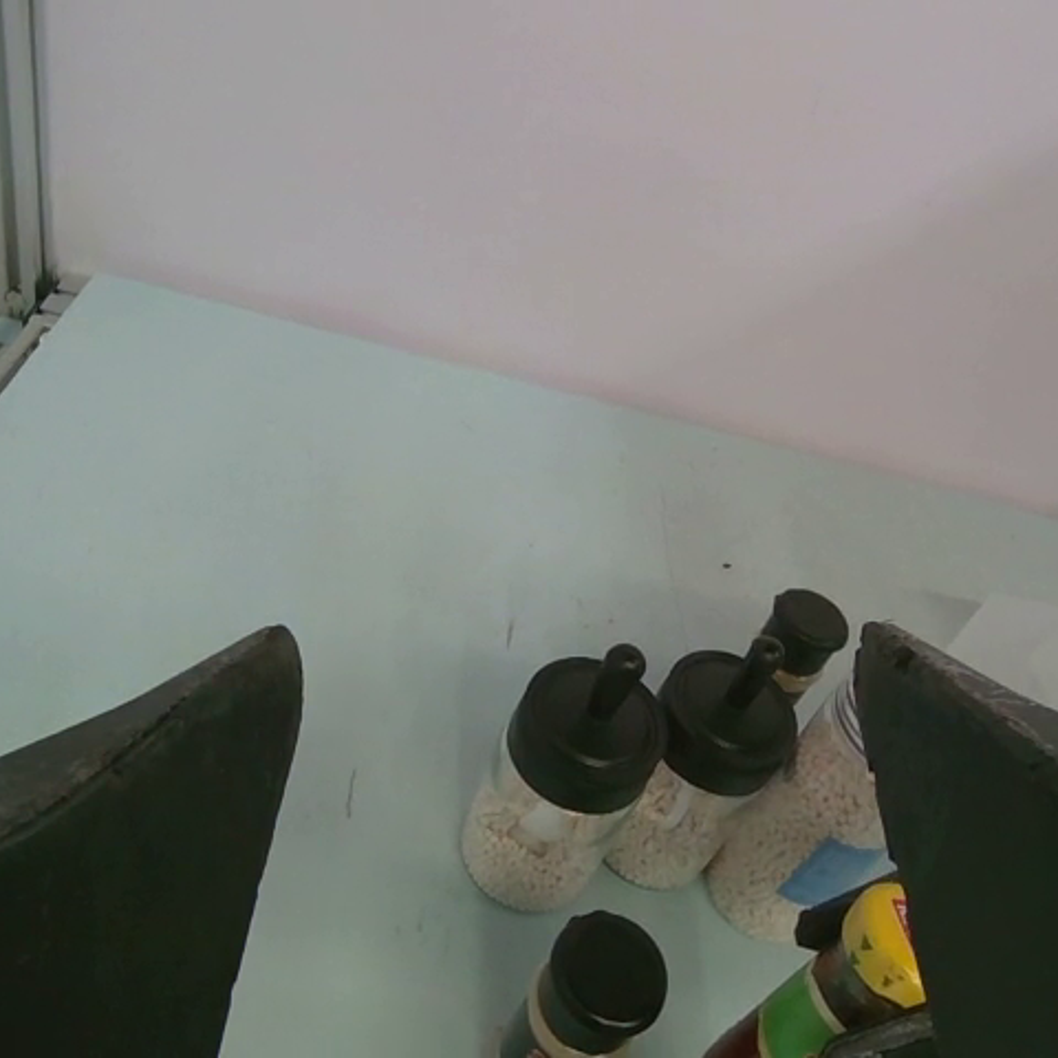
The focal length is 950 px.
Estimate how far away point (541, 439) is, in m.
0.696
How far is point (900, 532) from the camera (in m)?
0.761
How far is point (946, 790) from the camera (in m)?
0.112
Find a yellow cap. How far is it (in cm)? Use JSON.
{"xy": [876, 937], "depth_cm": 25.1}
